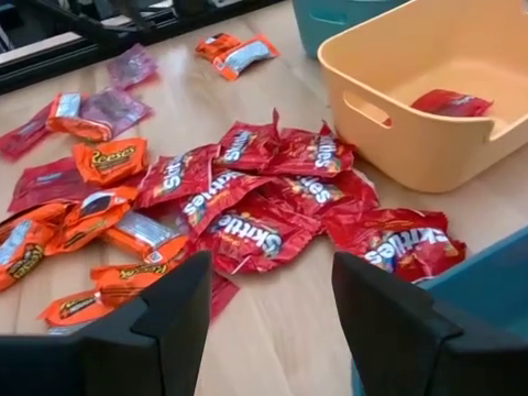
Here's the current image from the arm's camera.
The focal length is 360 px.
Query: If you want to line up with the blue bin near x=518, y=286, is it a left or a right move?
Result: The answer is right.
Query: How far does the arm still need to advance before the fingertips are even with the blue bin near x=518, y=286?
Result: Around 4.8 centimeters to go.
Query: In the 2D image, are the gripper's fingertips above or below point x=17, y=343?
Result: In the 2D image, the gripper's fingertips are above point x=17, y=343.
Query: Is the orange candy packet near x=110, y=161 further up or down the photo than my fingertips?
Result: The orange candy packet near x=110, y=161 is further up in the photo.
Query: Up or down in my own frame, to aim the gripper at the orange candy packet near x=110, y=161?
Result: The gripper should go down.
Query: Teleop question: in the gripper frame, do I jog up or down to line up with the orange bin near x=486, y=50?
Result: Move the gripper up.
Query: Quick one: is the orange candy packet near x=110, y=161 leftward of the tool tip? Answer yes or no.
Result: Yes.
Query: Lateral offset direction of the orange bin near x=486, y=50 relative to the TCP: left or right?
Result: Right, no doubt.
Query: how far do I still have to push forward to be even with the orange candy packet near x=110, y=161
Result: Approx. 23.6 centimeters.
